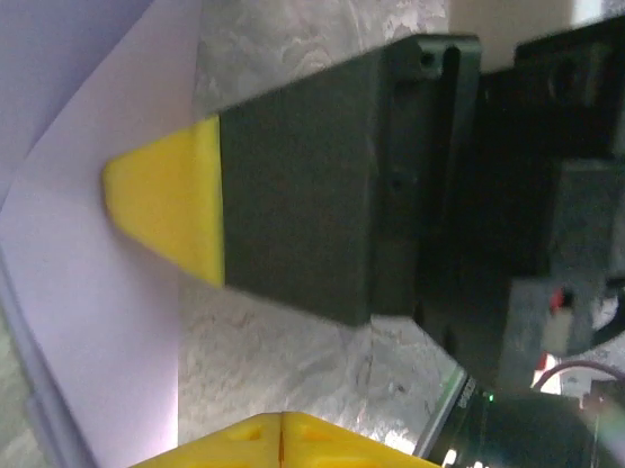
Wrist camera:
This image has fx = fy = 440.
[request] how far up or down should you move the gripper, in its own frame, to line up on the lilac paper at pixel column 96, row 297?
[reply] Go 16 millimetres up.
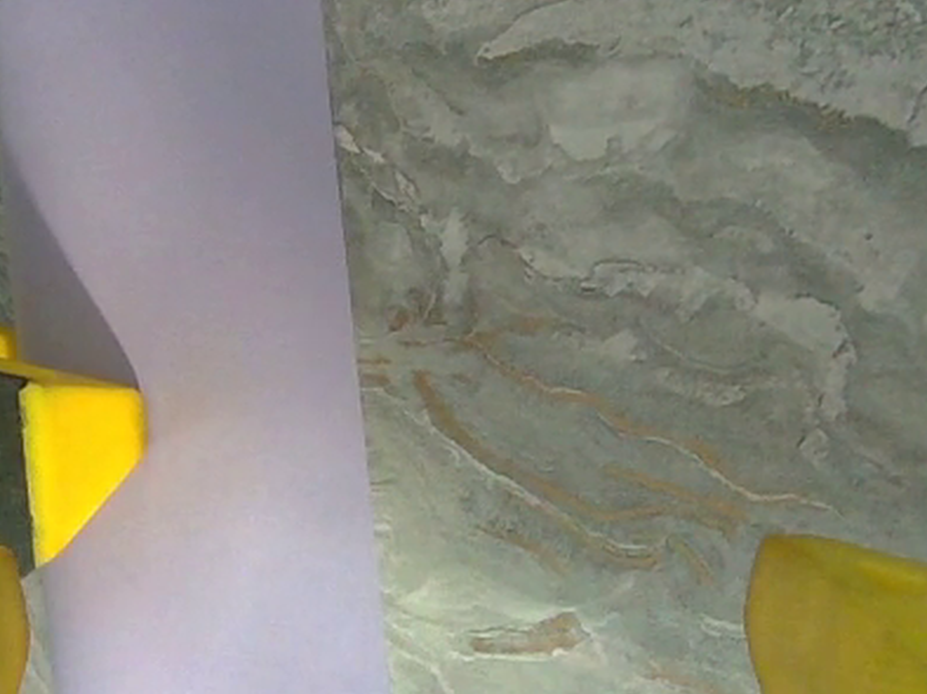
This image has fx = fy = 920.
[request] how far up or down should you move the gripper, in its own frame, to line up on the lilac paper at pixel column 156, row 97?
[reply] Go 9 millimetres up.
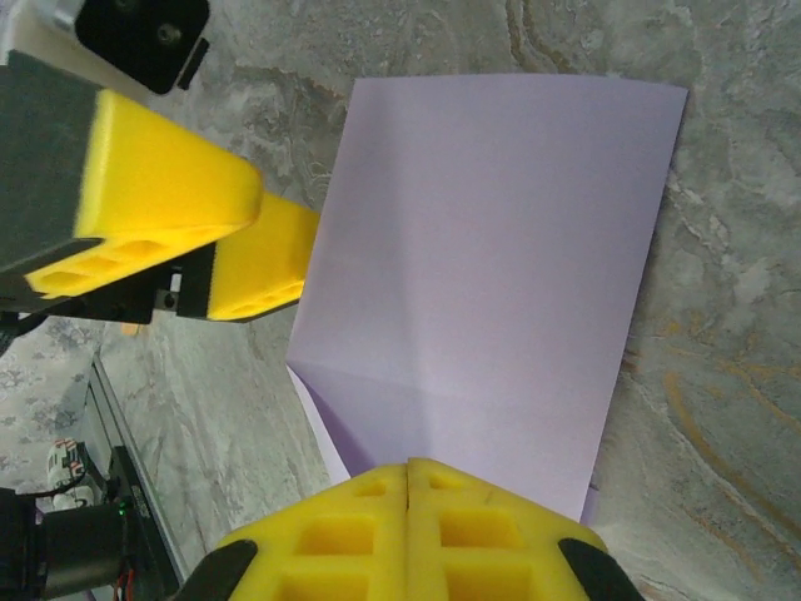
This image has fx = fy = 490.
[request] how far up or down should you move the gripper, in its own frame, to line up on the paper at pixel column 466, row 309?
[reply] Go 8 millimetres up.
